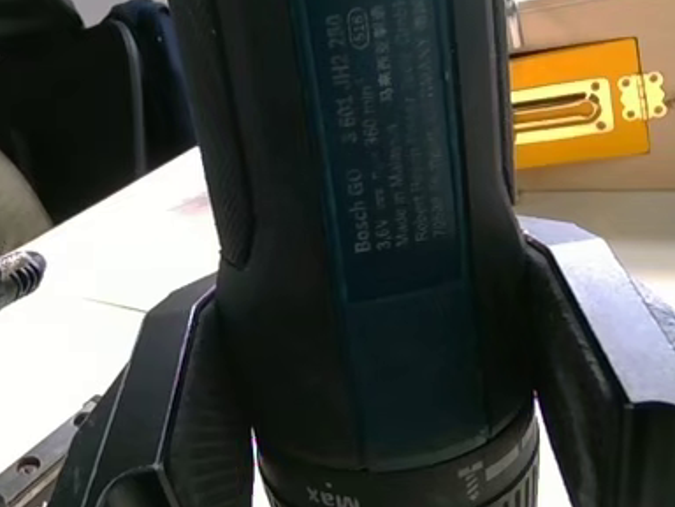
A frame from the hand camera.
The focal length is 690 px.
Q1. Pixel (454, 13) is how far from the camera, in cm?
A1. 6 cm.

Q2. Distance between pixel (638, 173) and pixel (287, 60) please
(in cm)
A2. 29 cm.

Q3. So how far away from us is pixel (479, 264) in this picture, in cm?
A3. 7 cm.

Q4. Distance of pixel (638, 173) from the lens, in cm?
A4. 31 cm.

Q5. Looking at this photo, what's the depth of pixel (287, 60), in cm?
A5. 6 cm.

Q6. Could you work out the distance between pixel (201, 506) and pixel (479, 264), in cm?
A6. 4 cm.

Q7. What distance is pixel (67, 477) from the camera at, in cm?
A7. 6 cm.

